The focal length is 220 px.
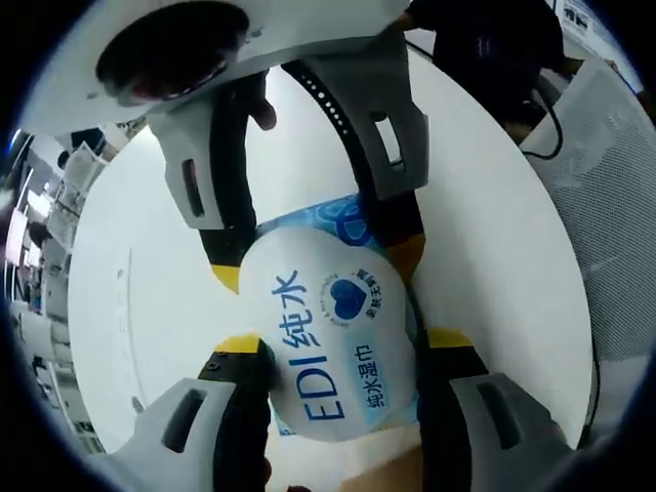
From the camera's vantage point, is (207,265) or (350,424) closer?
(350,424)

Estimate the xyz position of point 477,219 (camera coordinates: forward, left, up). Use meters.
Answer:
(0.163, -0.123, 0.016)

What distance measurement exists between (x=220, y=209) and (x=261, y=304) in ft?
0.14

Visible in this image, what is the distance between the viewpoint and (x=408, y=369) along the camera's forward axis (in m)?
0.07

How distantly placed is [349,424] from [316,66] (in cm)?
13.0

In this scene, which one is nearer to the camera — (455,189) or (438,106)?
(455,189)

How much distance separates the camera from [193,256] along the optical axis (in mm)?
190

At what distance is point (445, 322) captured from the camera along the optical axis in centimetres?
14.0

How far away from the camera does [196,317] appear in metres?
0.17

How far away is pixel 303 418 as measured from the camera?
0.07 metres

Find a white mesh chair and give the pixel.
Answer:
(615,215)

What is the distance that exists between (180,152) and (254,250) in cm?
5.4

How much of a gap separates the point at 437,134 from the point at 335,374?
238mm

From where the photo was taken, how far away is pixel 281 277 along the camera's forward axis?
8.6cm

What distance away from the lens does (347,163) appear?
0.659 feet

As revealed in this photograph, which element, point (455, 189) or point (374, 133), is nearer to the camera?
point (374, 133)

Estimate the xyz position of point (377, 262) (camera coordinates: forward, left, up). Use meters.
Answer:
(0.085, -0.016, -0.010)

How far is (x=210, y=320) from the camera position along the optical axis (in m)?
0.16

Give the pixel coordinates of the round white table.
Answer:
(133, 246)
